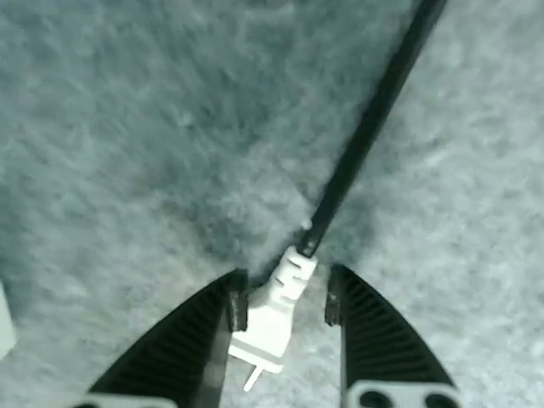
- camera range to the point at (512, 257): 11.7 centimetres.
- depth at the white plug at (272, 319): 11.7 centimetres.
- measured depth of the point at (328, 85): 9.6 centimetres.
